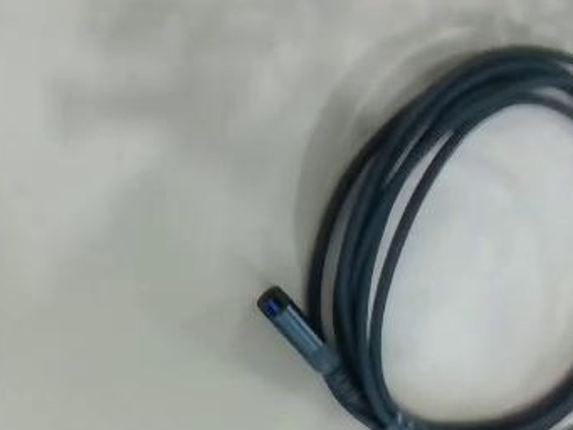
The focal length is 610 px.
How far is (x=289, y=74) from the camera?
196 mm

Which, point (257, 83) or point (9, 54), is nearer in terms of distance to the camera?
point (9, 54)

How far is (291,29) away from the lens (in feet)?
0.632

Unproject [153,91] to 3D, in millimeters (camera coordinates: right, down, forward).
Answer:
(-40, -39, 185)

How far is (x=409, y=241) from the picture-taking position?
8.65 inches

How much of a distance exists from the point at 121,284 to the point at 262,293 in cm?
4.8

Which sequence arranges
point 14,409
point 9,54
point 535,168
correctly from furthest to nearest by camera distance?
point 535,168 → point 14,409 → point 9,54

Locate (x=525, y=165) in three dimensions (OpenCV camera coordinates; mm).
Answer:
(93, -21, 227)

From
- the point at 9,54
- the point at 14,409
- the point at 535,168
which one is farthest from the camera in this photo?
the point at 535,168

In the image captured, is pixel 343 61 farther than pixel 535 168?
No

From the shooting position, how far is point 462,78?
0.201 m

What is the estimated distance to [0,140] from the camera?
0.572 feet

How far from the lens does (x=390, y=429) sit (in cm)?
22.2

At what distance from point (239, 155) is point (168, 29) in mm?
46

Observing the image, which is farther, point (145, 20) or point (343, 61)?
point (343, 61)

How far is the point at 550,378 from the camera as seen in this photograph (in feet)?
0.837

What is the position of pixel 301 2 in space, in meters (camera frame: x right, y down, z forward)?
(0.006, -0.069, 0.192)

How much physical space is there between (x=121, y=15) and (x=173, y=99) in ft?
0.103

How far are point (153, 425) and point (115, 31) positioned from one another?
0.137 m

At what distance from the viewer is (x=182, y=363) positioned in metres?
0.206

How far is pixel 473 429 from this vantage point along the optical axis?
0.805ft

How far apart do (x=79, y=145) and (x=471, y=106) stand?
131 mm
